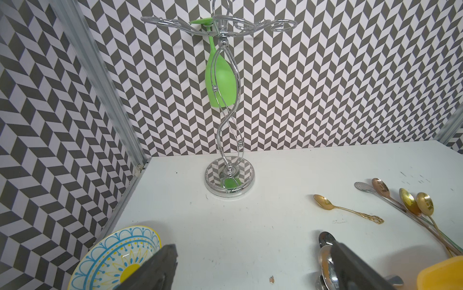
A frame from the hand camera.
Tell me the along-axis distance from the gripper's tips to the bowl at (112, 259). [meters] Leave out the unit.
0.116

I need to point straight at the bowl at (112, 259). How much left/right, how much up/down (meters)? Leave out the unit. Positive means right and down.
-0.236, +0.193

